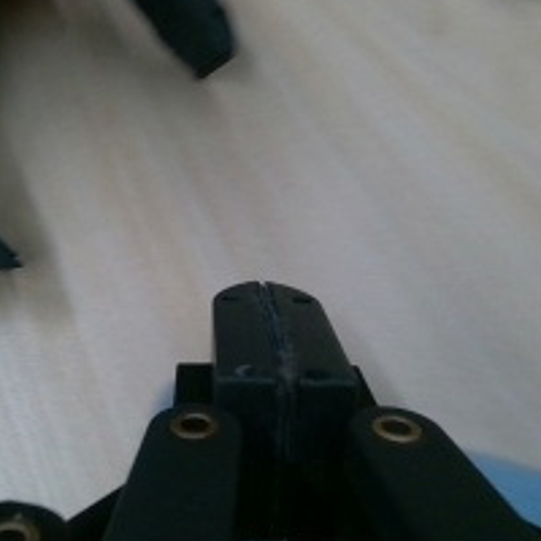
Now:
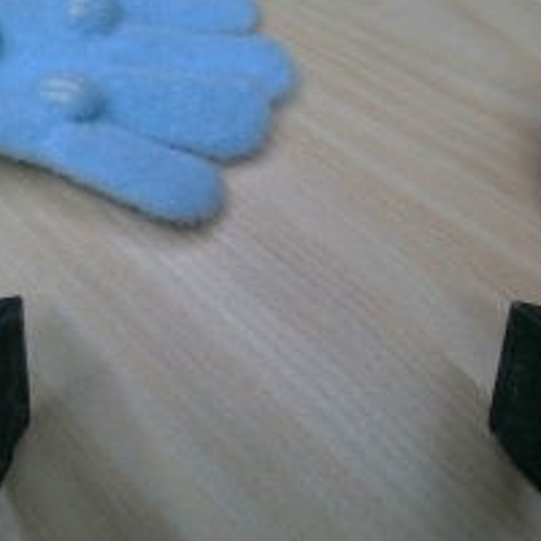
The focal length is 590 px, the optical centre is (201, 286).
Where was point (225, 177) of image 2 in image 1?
out of view
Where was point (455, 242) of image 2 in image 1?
out of view
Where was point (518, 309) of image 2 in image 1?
on the gripper
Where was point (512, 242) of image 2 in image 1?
out of view
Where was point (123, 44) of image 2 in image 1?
out of view
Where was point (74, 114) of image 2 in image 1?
out of view
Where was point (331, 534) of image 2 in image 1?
out of view
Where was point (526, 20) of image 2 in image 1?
out of view
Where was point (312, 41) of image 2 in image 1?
out of view
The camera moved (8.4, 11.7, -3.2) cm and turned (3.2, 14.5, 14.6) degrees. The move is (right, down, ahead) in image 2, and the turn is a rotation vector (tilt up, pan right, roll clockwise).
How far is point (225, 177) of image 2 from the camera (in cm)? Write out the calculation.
In image 1: out of view, so can't triangulate
Depth: about 12.8 cm
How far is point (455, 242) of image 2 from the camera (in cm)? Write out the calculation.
In image 1: out of view, so can't triangulate
Depth: about 12.0 cm
